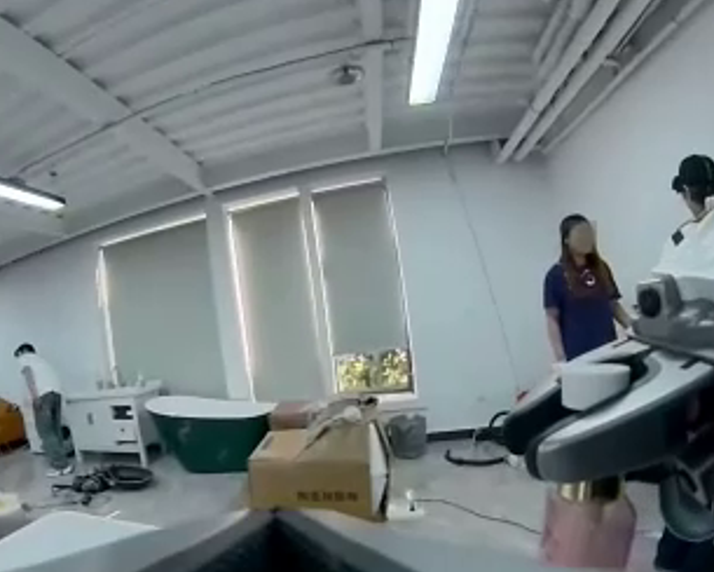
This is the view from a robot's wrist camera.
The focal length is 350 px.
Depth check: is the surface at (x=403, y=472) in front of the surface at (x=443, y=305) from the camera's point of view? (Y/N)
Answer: Y
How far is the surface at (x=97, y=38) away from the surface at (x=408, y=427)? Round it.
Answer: 345 centimetres
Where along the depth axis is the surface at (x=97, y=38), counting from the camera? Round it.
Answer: 141 centimetres
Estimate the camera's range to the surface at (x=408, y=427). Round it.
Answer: 288 centimetres
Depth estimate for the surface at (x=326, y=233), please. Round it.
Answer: 352 centimetres
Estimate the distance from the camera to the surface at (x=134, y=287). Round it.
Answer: 353 centimetres
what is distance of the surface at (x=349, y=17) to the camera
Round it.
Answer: 186 centimetres
